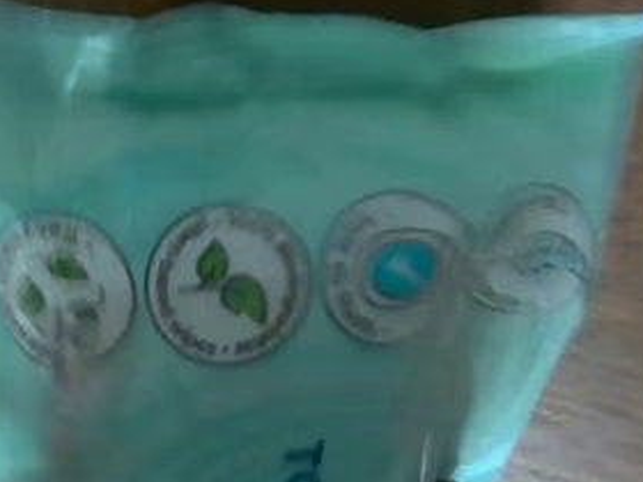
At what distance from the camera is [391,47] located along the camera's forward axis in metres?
0.090

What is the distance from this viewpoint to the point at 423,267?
0.088 m

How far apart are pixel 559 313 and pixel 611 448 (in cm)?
2.6

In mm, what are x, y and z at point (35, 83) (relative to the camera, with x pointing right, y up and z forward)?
(-33, 18, 82)

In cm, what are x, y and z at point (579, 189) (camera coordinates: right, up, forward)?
(3.1, 0.6, 10.1)

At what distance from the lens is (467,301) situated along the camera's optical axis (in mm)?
95

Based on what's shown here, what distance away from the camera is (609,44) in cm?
9.7

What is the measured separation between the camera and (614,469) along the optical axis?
120 millimetres

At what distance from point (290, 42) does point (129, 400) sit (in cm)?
4.5

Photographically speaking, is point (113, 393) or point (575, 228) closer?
point (113, 393)

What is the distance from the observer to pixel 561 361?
112 mm

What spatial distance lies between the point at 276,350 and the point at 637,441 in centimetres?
6.3

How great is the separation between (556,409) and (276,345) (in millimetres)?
51

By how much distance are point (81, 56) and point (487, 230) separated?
0.052m

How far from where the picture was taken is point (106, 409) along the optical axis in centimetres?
8.2

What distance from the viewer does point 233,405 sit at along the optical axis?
8.3 centimetres

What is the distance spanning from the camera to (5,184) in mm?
80

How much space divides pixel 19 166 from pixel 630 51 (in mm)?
73

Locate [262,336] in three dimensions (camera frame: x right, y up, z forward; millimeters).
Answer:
(-7, -10, 82)

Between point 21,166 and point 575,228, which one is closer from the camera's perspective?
point 21,166
